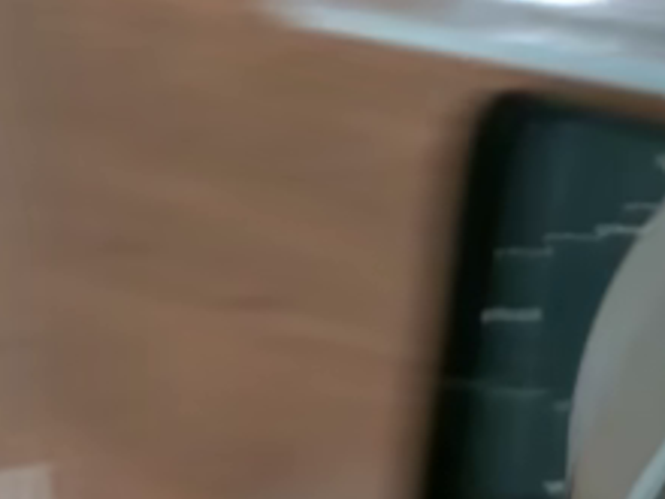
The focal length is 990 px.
(1) Report the depth value at the point at 74,210. Report lengths in inches.
Solution: 22.1
(2) What's the z-distance of the point at 22,86 from the camera, in inches?
Solution: 22.7
(3) How far does the camera sit from the point at 143,279, in inches?
Solution: 20.9
